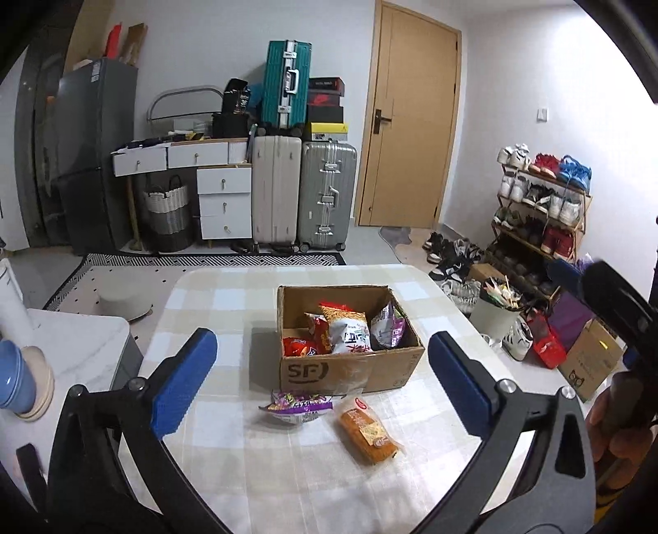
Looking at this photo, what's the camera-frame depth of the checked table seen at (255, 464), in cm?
25.6cm.
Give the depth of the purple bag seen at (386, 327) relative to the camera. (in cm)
40.2cm.
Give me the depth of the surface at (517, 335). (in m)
1.077m.
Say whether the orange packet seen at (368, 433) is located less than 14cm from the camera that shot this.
No.
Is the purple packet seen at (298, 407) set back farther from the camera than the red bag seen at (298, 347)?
No.
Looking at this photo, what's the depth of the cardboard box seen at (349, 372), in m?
0.345m.
